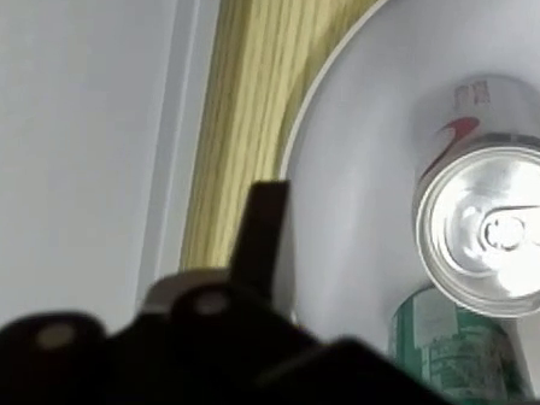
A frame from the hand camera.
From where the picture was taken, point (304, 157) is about 37 cm away.
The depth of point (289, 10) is 36 cm.
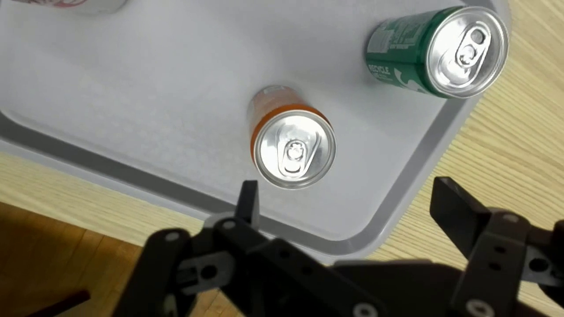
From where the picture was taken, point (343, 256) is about 35 cm away.
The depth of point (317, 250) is 34 cm.
